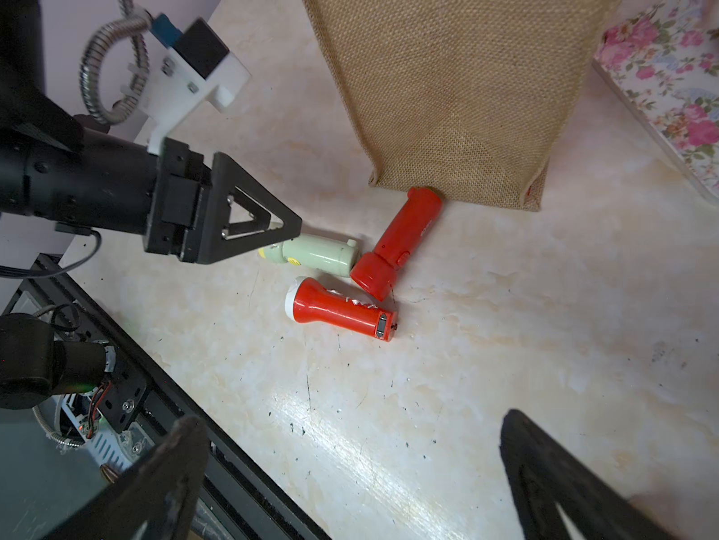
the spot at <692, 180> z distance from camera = 28 cm.
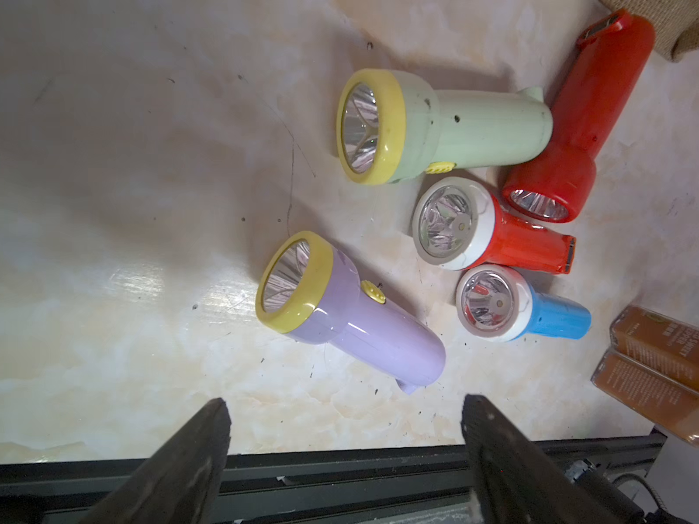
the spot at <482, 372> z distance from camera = 26 cm.
